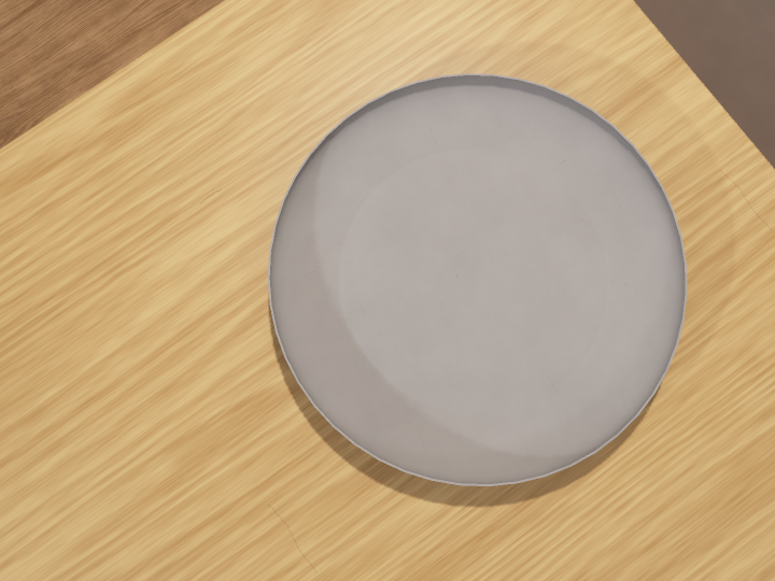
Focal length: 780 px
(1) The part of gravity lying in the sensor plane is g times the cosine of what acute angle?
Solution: ~81°.
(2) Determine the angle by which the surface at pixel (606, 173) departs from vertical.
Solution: ~69°.
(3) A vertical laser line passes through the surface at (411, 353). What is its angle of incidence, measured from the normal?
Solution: ~0°.
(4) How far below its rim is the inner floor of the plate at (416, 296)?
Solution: ~2.3 centimeters.
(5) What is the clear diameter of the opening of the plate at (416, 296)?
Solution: ~24.1 centimeters.
